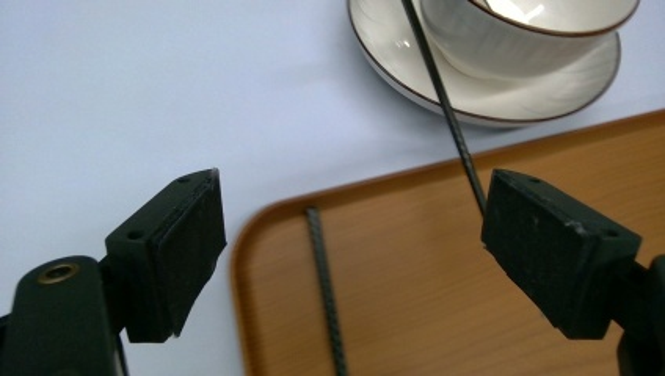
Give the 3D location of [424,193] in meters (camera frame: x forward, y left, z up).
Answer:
(0.193, -0.052, -0.003)

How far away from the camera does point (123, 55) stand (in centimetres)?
22.3

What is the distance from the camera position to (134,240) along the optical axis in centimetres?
6.5

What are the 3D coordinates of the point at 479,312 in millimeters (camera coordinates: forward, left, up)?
(169, -73, -62)

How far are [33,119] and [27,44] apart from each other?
61mm

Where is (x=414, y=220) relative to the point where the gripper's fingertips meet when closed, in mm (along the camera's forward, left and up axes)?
(74, -35, -15)

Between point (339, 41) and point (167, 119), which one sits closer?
point (167, 119)

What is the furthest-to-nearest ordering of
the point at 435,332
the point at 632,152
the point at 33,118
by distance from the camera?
the point at 632,152 > the point at 33,118 > the point at 435,332

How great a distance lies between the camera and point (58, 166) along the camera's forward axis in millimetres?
187

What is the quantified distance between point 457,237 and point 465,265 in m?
0.015

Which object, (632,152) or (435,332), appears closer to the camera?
(435,332)

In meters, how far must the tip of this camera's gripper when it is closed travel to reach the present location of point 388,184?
0.080

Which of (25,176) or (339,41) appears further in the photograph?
(339,41)

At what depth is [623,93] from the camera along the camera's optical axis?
0.244 m

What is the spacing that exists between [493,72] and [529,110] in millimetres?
43

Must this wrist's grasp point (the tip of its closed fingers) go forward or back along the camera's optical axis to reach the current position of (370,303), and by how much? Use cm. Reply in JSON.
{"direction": "forward", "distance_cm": 5.4}

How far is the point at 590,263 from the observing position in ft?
0.225

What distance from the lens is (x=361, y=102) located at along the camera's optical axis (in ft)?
0.743

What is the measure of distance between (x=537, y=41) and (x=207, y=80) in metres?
0.192

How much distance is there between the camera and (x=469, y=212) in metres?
0.191

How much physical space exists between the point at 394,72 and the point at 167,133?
14.9 cm

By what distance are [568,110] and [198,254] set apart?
0.700 ft

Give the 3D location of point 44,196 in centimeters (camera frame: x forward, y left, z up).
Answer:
(17.9, 15.3, -0.4)

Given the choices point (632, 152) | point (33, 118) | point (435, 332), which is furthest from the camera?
point (632, 152)

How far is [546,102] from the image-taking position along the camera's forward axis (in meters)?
0.219

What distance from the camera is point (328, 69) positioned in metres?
0.237

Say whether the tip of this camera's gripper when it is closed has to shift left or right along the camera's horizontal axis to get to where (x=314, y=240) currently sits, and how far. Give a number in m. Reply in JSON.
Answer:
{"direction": "left", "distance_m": 0.019}
